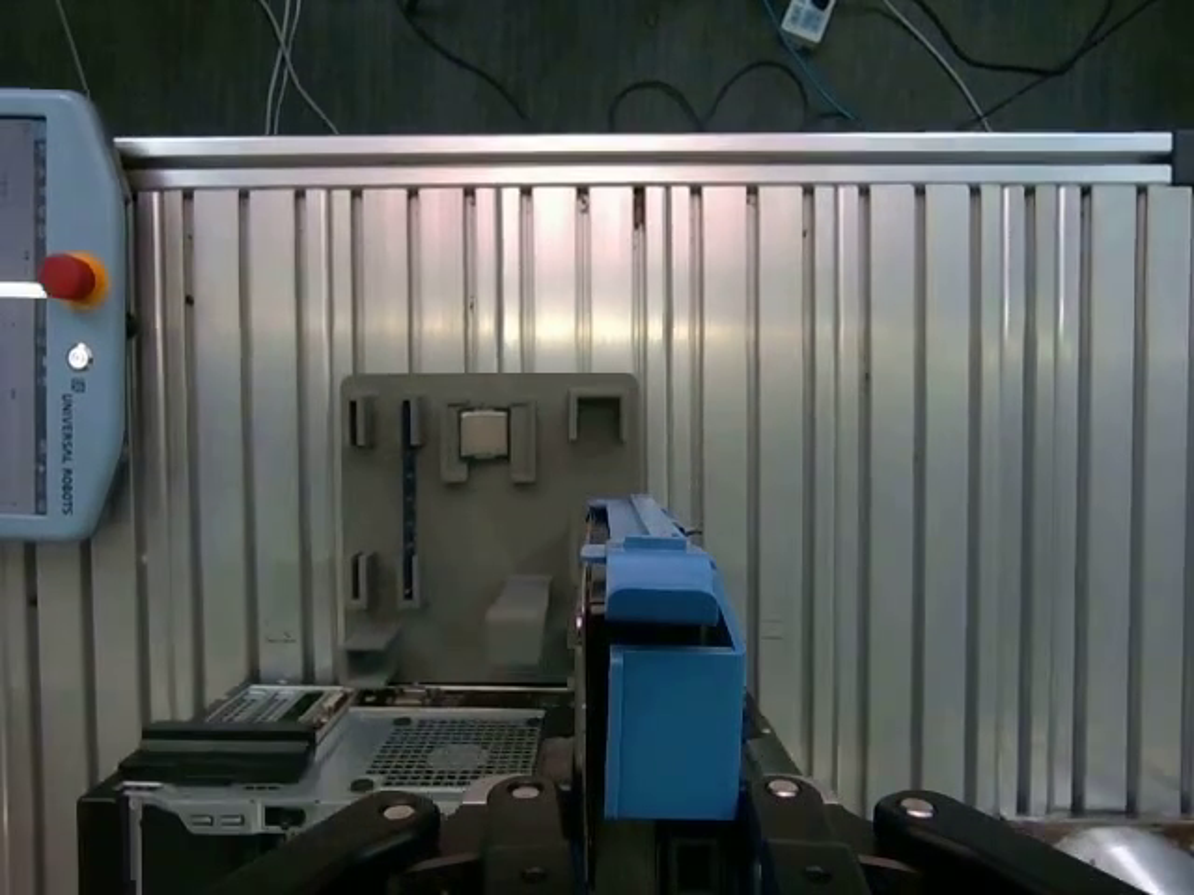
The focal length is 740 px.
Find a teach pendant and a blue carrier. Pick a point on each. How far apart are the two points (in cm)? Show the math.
Teach pendant: pixel (47, 317), depth ≈ 48.4 cm
Blue carrier: pixel (657, 700), depth ≈ 11.4 cm
Gap in the image plane ≈ 39.2 cm
Depth gap = 48.4 - 11.4 = 37.0 cm
Distance = √(gap in the image plane² + depth gap²) = √(39.2² + 37.0²) = 53.9 cm
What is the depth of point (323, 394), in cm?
52.5
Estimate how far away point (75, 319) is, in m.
0.481
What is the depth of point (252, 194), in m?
0.521
